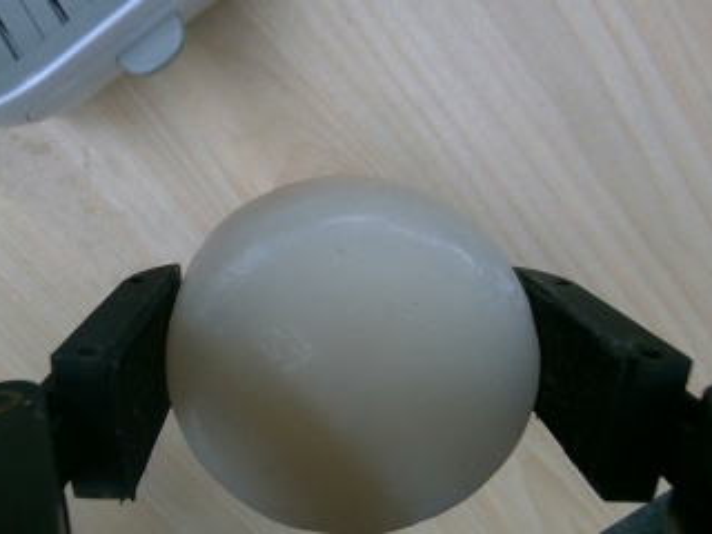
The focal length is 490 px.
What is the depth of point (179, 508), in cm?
21.8
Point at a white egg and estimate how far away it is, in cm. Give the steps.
Pixel: (352, 343)
Edge pixels: (167, 356), (537, 356)
Span in pixels = 537 - 167 = 370 px
Real span ≈ 6.3 cm
Depth = focal length × real span / span in pixels = 490 × 6.3 / 370 = 8.3 cm
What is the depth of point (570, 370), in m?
0.078
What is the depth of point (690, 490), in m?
0.062
